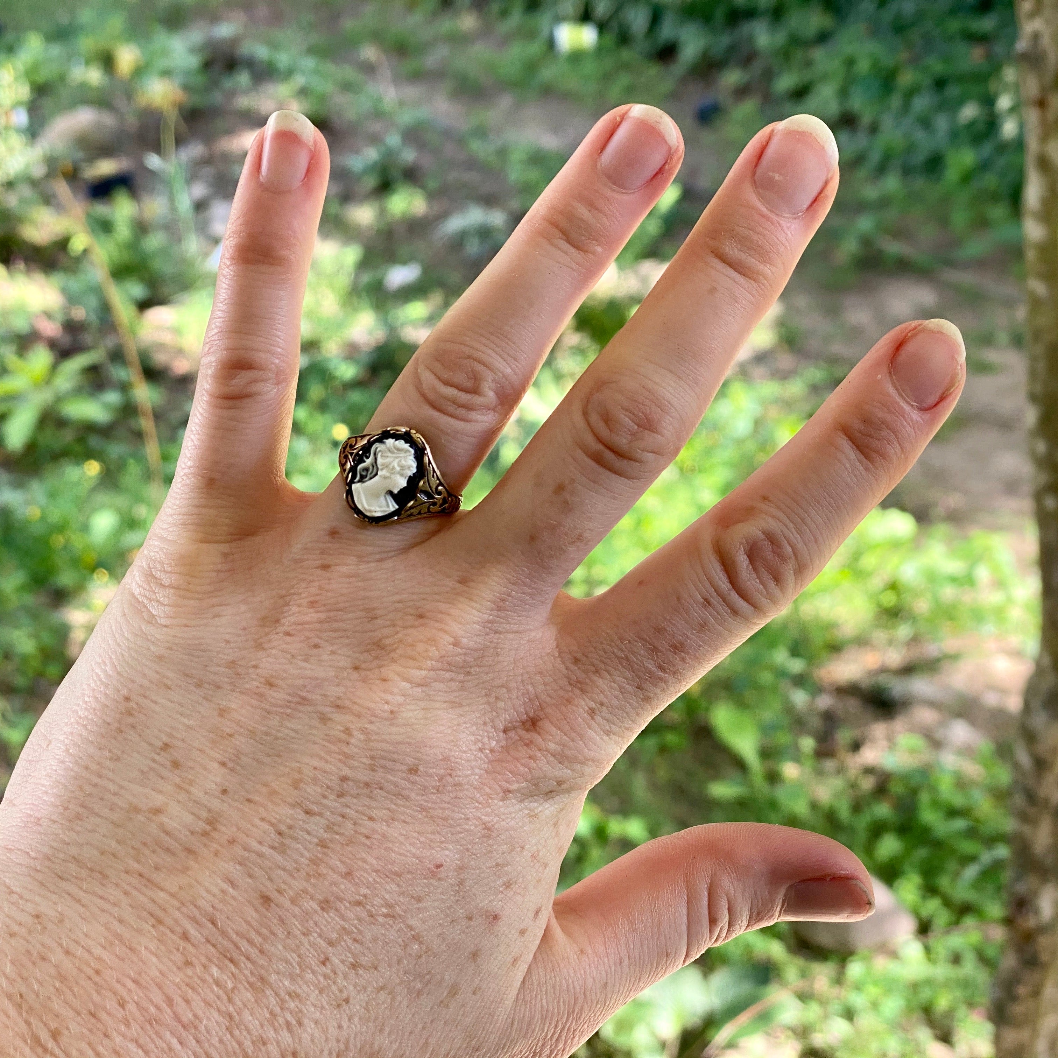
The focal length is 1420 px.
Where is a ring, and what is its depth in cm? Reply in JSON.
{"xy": [393, 477], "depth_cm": 21.3}
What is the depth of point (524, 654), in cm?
20.9
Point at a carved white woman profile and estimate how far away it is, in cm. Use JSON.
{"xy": [383, 476], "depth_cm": 21.3}
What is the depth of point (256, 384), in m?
0.221
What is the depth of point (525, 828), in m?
0.204
